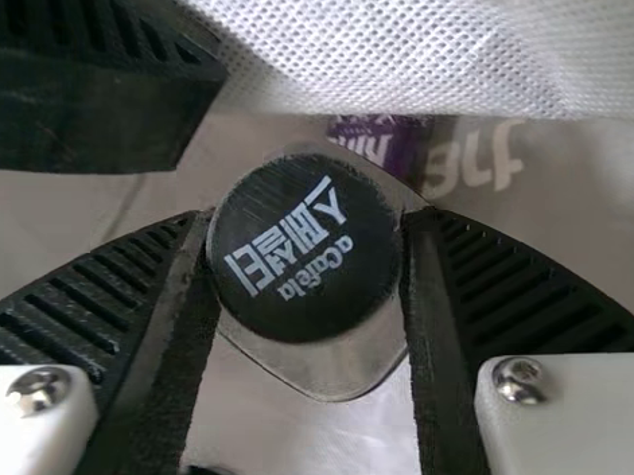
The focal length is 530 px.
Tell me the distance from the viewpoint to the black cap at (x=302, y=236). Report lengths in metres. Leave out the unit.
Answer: 0.098
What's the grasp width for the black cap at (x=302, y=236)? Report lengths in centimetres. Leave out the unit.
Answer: 3.5
